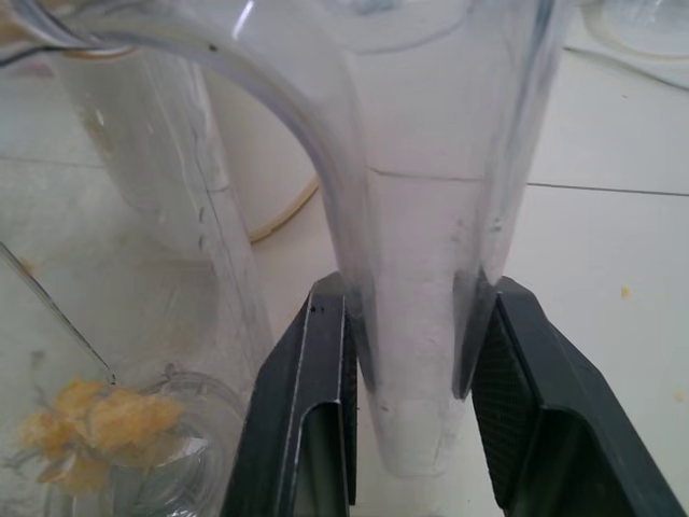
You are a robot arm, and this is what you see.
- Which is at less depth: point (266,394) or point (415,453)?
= point (266,394)
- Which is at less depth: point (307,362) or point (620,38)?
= point (307,362)
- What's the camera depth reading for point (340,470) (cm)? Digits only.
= 6.6
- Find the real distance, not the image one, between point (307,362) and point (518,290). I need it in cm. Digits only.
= 3.9
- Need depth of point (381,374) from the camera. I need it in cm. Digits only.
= 8.2
